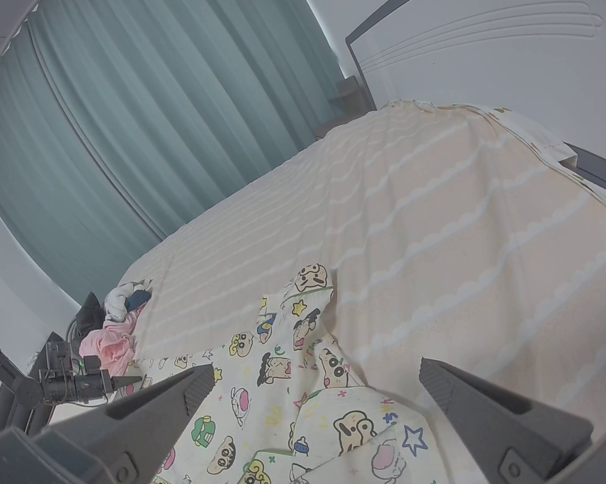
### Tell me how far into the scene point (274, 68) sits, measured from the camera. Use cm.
It's 120.1 cm away.

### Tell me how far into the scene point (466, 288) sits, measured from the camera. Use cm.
It's 19.3 cm away.

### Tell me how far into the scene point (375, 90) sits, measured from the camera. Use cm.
It's 96.7 cm away.

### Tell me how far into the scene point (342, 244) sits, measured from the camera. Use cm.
It's 36.5 cm away.

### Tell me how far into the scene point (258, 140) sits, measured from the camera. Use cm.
It's 140.0 cm away.

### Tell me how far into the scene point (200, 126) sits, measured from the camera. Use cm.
It's 128.2 cm away.

